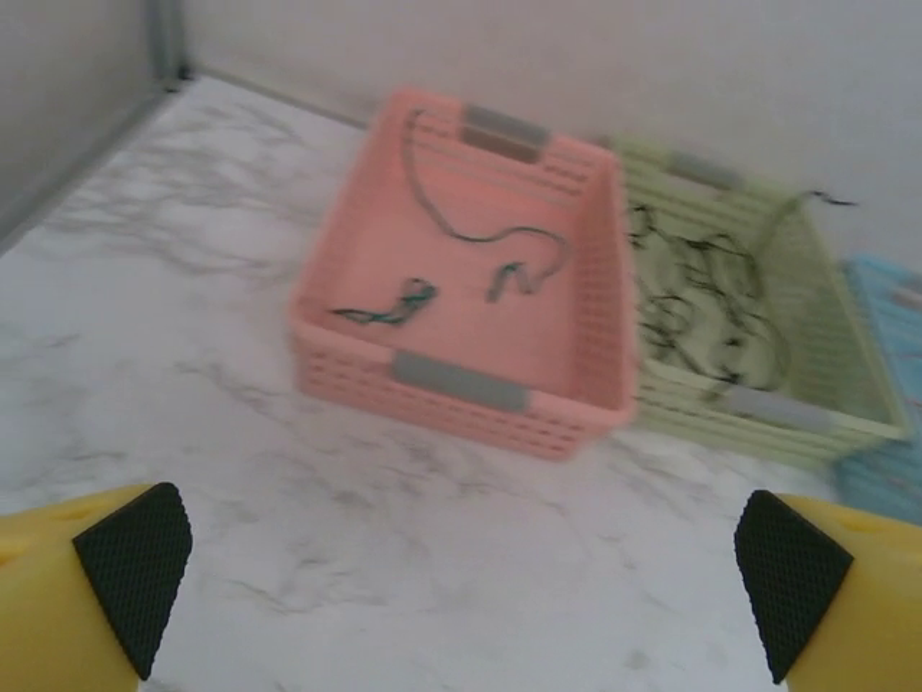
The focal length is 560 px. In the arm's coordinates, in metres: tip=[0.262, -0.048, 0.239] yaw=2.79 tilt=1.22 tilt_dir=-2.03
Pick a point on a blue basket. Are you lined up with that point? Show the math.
Blue basket: pixel (879, 479)
Where the gripper would land, going straight down: below the picture
Gap right in the picture ~ 0.367 m
Gap up in the picture ~ 0.152 m
Picture right, in the arm's axes = (cos(yaw), sin(yaw)) = (cos(2.79), sin(2.79)) = (-0.939, 0.344)
Picture up, in the arm's axes = (-sin(yaw), cos(yaw)) = (-0.344, -0.939)
Move = gap right * picture right + gap up * picture up = 0.367 * (-0.939, 0.344) + 0.152 * (-0.344, -0.939) = (-0.397, -0.016) m
New position = tip + move = (0.262, -0.048) + (-0.397, -0.016) = (-0.135, -0.064) m
Length of the move = sqrt((-0.397)**2 + (-0.016)**2) = 0.397 m
Lined up (within 0.02 m)? 0.397 >= 0.02, so no
